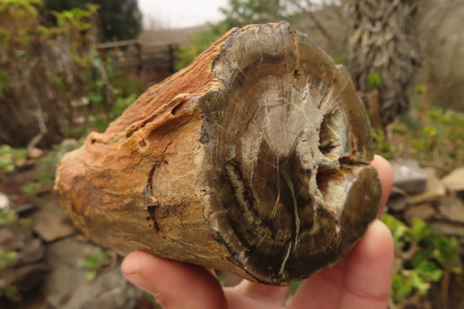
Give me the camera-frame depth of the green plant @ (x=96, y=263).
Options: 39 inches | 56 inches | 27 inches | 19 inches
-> 39 inches
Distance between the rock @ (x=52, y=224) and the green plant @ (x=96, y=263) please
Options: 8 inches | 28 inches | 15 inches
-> 8 inches
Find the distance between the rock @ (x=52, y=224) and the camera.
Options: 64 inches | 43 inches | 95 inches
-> 43 inches
